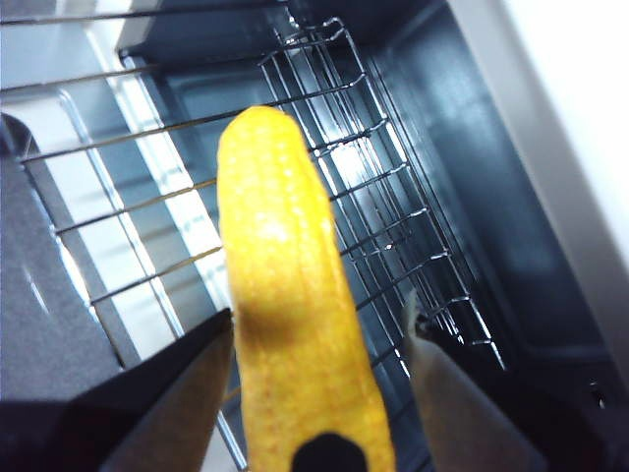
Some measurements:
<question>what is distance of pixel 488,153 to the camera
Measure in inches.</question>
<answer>11.2 inches</answer>
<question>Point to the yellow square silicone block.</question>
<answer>I can't answer that: there isn't a yellow square silicone block in the photo.</answer>
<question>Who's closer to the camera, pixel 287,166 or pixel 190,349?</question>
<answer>pixel 190,349</answer>
